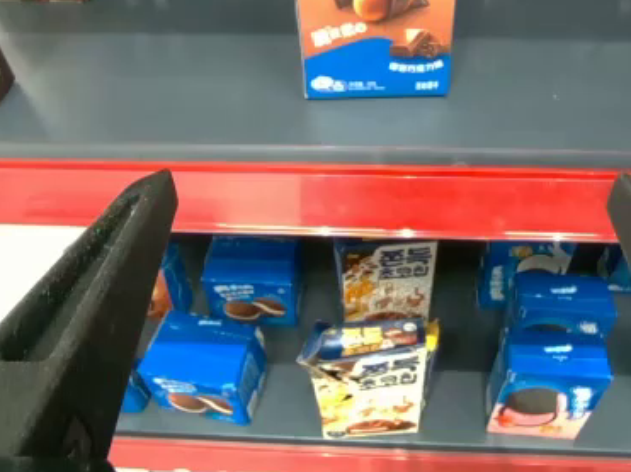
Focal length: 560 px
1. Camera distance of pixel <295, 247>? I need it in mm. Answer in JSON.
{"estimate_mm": 674}
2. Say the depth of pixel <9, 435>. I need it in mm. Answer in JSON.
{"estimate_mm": 70}
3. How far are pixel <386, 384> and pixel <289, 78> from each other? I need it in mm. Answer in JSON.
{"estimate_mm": 310}
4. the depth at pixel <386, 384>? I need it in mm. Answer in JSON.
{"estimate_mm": 525}
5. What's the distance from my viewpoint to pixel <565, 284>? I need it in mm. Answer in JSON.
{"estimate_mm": 551}
